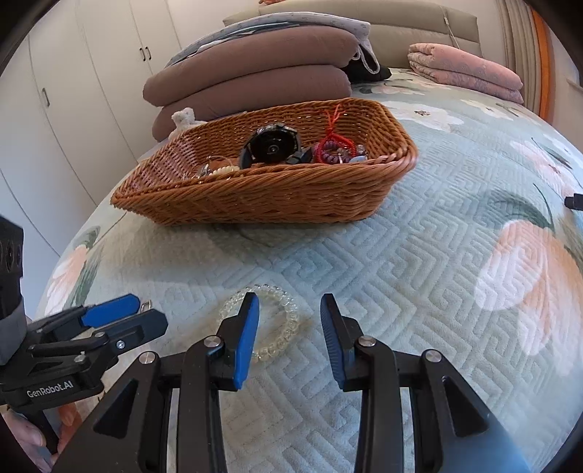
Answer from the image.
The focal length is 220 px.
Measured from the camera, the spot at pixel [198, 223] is 21.6 centimeters away.
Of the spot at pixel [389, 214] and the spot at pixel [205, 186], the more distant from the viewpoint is the spot at pixel [389, 214].
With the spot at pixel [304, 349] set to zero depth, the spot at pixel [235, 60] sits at 30.0 centimeters.
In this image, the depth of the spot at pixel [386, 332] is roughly 11.2 centimeters.
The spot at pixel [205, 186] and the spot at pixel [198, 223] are 9.0 centimeters apart.
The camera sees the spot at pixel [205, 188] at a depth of 13.7 centimeters.
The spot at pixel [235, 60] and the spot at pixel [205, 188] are 51.9 centimeters apart.
